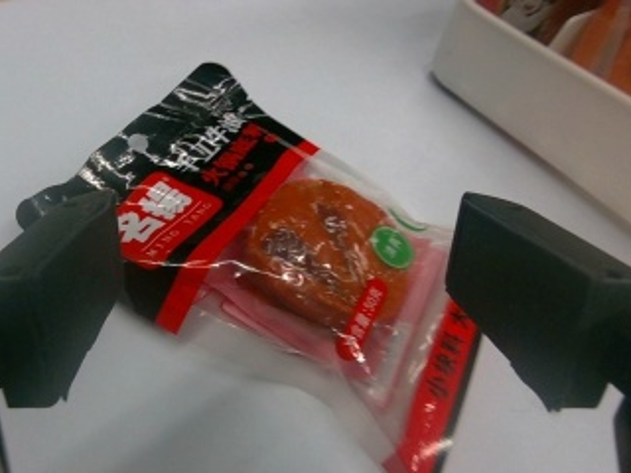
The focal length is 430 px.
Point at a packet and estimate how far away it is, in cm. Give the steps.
Pixel: (277, 257)
Edges: (110, 140), (461, 395)
Span in the image = sqrt((461 - 110)^2 + (395 - 140)^2) = 434 px
Real span: about 15.5 cm
Distance from the camera = focal length * real span / span in the image = 430 * 15.5 / 434 = 15.4 cm
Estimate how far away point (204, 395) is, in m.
0.133
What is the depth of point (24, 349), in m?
0.068
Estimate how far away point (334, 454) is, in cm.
13.0
